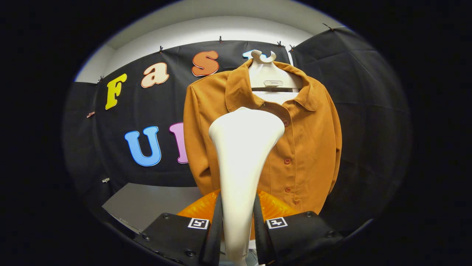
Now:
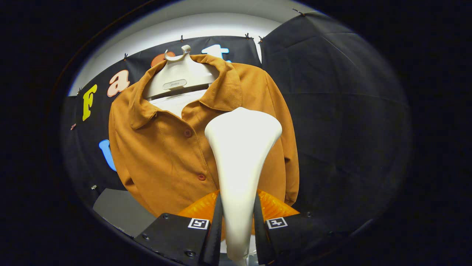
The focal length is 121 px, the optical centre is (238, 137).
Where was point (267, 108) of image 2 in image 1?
[328, 114]
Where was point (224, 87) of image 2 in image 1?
[309, 93]
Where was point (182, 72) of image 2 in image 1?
[272, 74]
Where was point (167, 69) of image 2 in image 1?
[258, 68]
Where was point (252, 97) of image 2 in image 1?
[320, 103]
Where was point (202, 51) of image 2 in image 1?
[244, 54]
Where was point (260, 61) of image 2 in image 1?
hidden
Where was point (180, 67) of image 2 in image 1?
[270, 69]
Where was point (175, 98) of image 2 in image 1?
[273, 94]
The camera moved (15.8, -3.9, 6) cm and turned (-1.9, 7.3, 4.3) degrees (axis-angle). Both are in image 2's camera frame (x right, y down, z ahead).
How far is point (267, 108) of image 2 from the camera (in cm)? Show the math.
In image 1: (328, 114)
Lens distortion: too large to triangulate
Depth: about 23.7 cm
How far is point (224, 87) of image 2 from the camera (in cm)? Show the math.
In image 1: (309, 93)
Lens distortion: too large to triangulate
Depth: about 20.2 cm
